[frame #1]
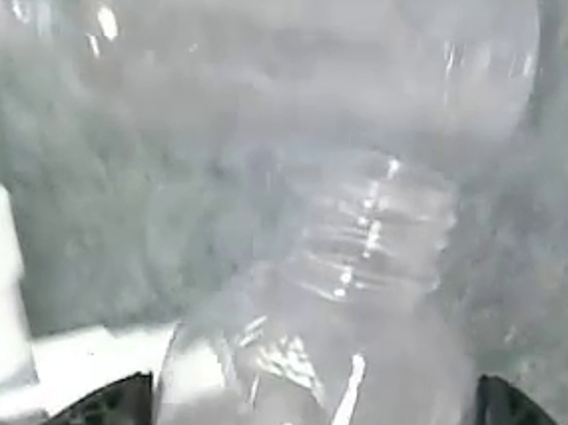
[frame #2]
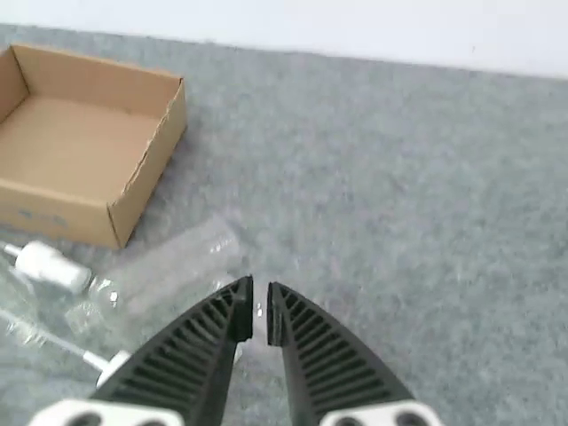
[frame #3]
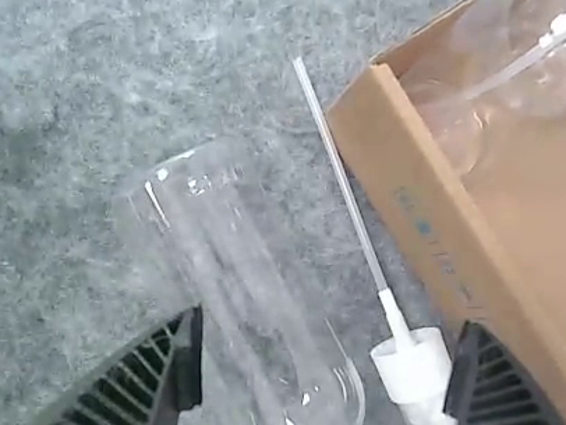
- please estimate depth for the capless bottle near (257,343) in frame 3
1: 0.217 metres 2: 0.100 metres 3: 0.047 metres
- 1
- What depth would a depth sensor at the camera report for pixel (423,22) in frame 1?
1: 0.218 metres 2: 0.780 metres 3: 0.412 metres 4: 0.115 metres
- 1
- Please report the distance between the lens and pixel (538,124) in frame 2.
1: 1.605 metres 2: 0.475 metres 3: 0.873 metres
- 2
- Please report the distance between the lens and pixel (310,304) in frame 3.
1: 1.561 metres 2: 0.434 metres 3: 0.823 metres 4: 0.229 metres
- 4
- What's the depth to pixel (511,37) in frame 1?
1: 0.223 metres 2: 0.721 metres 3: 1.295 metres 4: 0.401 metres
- 1
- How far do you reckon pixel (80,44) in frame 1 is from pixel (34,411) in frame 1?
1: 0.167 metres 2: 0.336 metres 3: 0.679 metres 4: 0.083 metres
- 4
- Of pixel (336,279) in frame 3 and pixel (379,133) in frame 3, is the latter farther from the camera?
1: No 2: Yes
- 1
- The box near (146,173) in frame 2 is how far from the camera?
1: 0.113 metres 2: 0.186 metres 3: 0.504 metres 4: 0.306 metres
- 4
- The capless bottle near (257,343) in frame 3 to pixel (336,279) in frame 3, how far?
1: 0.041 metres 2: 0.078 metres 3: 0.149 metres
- 1
